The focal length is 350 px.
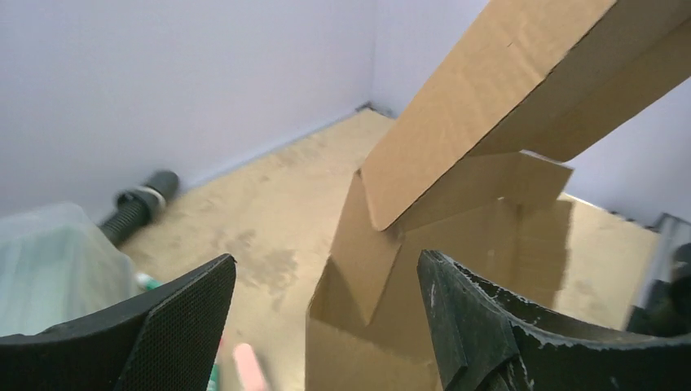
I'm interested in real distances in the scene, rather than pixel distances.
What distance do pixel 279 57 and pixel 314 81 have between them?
0.123 metres

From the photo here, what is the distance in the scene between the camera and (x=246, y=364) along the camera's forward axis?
39.7cm

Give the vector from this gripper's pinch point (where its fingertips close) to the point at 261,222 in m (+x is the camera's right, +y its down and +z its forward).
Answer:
(-0.150, 0.022, 0.481)

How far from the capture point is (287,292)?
0.518 meters

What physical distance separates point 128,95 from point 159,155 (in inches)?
4.76

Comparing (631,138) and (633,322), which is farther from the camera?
(631,138)

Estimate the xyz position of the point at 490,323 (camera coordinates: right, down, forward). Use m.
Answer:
(0.033, 0.030, 0.083)

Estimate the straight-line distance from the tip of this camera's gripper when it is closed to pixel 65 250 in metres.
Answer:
0.290

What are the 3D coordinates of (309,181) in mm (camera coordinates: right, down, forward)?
(-84, -32, 727)

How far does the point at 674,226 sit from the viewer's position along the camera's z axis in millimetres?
631

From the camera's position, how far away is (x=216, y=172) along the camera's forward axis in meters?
0.761

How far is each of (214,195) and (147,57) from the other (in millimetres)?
263

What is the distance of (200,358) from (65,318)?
0.222 meters

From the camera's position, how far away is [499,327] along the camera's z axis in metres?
0.078

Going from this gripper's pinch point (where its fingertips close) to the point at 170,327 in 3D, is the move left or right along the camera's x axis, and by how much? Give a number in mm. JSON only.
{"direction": "left", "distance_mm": 39}

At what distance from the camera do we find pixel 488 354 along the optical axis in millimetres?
85

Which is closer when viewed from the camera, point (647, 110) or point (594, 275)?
point (594, 275)

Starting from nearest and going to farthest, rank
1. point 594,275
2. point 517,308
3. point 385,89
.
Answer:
point 517,308 → point 594,275 → point 385,89

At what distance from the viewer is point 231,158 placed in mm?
783

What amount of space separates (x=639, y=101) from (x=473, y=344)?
347 millimetres

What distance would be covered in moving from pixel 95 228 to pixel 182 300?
1.138 ft

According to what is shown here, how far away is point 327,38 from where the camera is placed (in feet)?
2.724

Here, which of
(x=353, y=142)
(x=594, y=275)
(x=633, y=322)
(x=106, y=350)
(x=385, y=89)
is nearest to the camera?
(x=106, y=350)

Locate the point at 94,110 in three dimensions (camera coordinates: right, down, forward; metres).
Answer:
(-0.408, -0.138, 0.554)

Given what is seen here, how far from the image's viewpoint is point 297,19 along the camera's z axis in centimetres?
74.7

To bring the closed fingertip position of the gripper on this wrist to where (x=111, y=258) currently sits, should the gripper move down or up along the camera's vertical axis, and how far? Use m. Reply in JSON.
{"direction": "down", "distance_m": 0.041}

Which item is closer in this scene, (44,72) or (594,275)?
(44,72)
